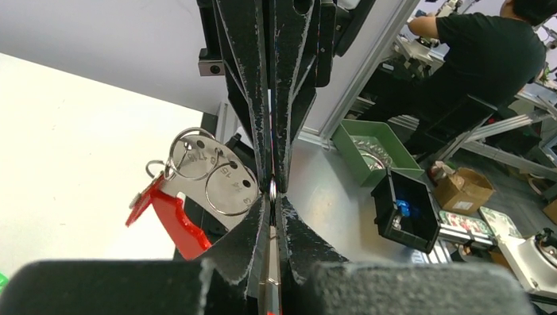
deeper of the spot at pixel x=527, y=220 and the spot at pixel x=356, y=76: spot at pixel x=527, y=220
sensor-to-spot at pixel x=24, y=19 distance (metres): 0.73
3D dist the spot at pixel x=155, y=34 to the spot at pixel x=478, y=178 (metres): 2.82
